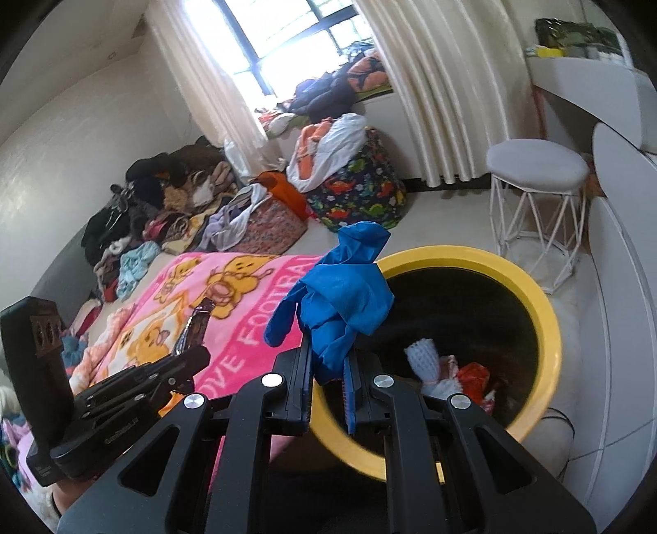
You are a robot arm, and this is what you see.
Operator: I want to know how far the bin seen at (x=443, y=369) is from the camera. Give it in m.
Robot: 0.350 m
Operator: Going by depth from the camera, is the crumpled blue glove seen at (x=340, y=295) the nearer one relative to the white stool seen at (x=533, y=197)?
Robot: yes
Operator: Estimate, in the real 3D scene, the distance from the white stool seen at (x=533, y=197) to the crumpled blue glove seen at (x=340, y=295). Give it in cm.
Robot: 67.9 cm
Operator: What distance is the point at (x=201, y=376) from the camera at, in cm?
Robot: 34.0 cm
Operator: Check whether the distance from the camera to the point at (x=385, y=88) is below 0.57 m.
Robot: no
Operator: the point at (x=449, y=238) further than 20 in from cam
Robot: yes
